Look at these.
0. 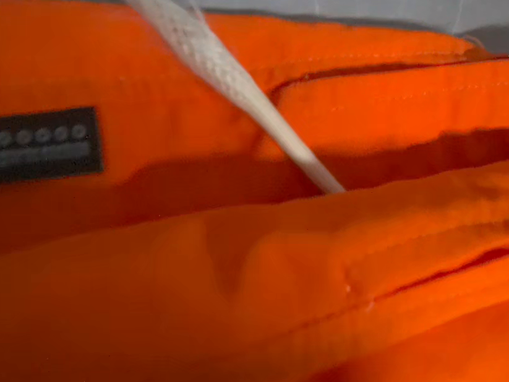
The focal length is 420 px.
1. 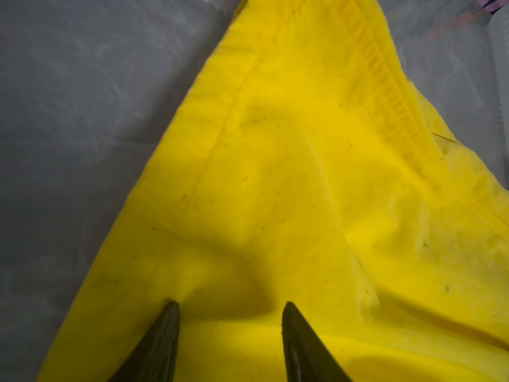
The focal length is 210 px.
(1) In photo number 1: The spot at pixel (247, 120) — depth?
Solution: Around 11.2 centimetres.
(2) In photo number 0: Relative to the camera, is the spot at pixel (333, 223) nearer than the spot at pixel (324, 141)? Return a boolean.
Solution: True
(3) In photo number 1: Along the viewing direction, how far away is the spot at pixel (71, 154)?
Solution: 7.8 centimetres.
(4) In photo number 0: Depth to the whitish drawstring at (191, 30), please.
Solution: Maybe 10.6 centimetres.
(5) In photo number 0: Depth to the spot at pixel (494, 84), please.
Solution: I'd say 13.1 centimetres.
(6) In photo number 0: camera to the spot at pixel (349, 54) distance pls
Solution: That's 12.8 centimetres.
